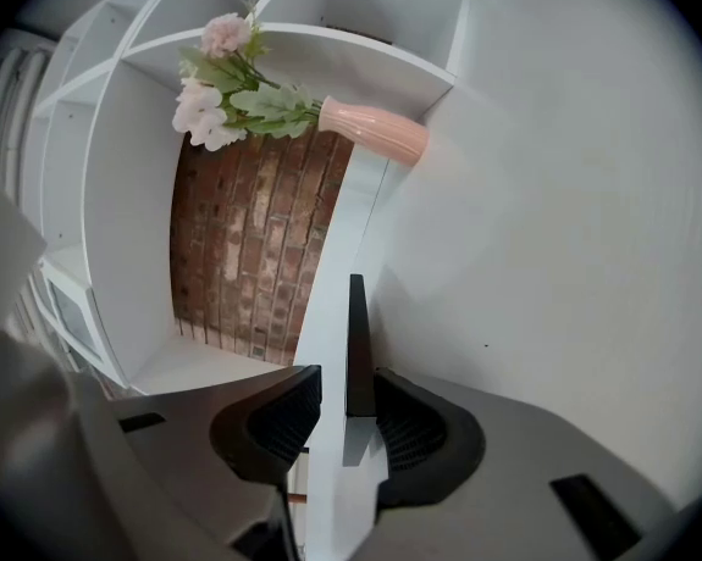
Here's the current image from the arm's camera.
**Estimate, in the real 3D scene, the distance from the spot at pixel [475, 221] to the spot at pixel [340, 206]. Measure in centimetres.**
~33 cm.

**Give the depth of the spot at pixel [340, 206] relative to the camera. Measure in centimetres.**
~39 cm.

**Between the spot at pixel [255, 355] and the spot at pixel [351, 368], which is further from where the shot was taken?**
The spot at pixel [255, 355].

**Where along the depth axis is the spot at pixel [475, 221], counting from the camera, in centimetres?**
~11 cm.

